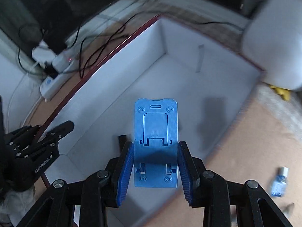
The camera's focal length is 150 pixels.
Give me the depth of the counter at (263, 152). about 0.209m
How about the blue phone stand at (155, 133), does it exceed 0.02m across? yep
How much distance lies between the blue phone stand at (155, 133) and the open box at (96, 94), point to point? about 0.151m
